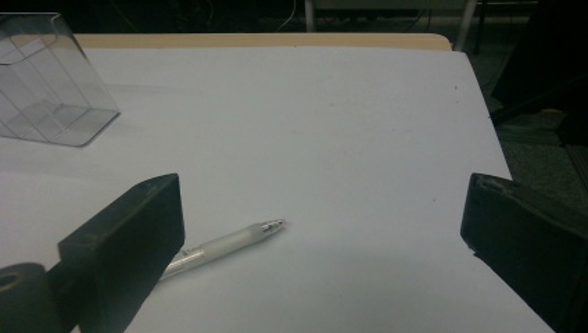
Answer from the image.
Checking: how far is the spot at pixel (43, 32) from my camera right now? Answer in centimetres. 26.4
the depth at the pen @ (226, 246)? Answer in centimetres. 18.8
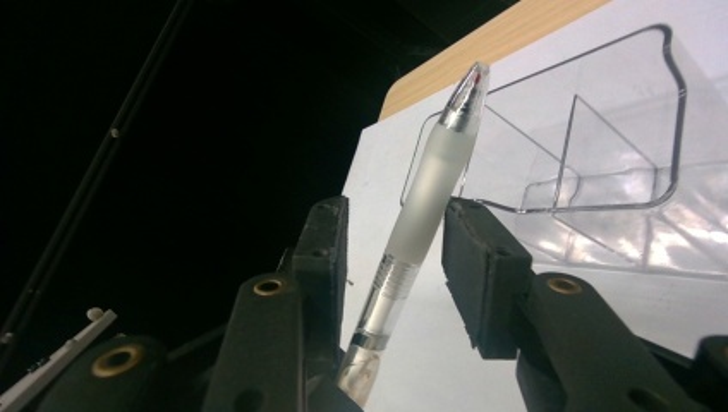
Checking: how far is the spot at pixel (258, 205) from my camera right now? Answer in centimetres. 117.2
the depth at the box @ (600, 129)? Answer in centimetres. 17.6
